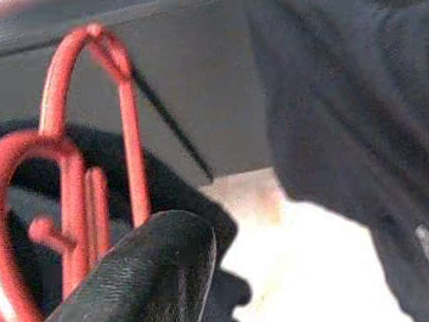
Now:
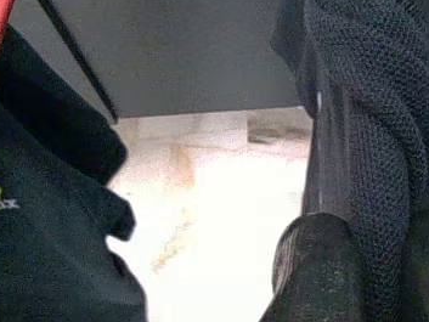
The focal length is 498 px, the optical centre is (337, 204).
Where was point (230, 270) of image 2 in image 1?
[325, 302]
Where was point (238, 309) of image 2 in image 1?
out of view
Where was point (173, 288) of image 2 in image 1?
out of view
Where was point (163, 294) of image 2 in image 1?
out of view
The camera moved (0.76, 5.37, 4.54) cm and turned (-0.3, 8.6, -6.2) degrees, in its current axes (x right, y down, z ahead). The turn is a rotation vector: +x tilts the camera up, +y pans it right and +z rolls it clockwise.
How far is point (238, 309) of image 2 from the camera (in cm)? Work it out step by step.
Match in image 1: out of view, so can't triangulate
Depth by eye ≈ 84.5 cm
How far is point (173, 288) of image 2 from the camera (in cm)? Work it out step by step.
Match in image 1: out of view, so can't triangulate
Depth by eye ≈ 86.4 cm
